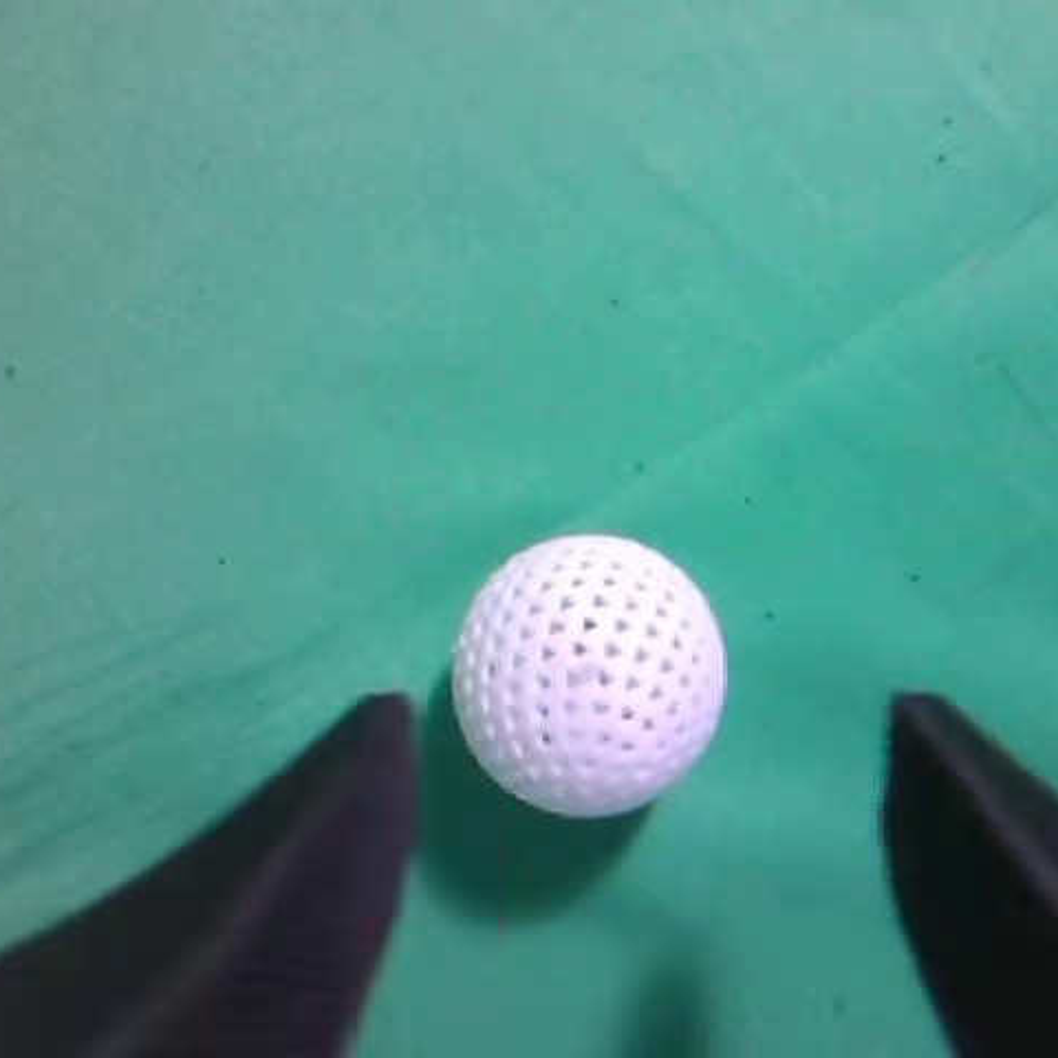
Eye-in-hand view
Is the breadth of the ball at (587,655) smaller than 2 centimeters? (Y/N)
N
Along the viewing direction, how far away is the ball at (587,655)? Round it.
approximately 6 inches
